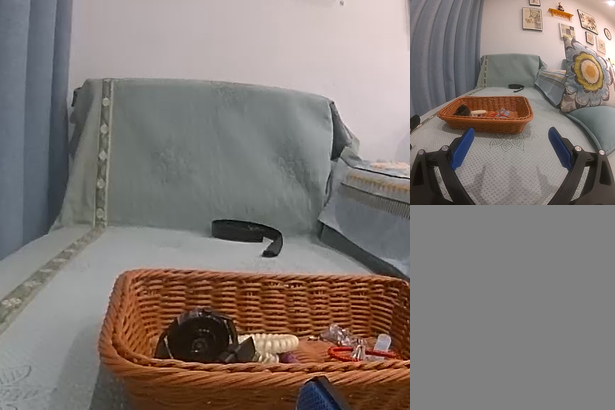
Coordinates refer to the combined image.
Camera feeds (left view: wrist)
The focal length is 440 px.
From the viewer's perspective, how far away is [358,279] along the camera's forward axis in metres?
0.420

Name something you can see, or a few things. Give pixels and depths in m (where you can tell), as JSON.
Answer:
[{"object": "black band", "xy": [242, 228]}, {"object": "cream spiral hair tie", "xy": [271, 344]}, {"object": "brown wicker basket", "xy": [267, 404], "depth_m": 0.243}]

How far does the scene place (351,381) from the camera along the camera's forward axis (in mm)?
224

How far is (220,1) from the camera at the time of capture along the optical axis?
4.613 feet

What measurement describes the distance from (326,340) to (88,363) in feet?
0.704

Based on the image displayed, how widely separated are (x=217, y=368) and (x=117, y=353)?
5.8 centimetres

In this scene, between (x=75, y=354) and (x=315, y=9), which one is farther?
(x=315, y=9)

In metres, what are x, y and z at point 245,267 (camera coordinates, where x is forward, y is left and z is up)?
(0.749, -0.071, -0.105)

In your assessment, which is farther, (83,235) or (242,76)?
(242,76)

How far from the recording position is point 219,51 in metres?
1.420

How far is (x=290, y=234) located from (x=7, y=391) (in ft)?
3.403

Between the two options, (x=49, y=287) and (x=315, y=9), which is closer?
(x=49, y=287)

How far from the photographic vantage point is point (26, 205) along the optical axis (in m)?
1.050

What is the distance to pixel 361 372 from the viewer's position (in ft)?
0.748

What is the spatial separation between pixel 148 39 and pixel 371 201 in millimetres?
889

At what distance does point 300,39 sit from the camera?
143.5 centimetres

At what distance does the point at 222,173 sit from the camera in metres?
1.258

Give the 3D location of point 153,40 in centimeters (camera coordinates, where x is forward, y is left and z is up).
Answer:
(140.1, 15.4, 56.1)
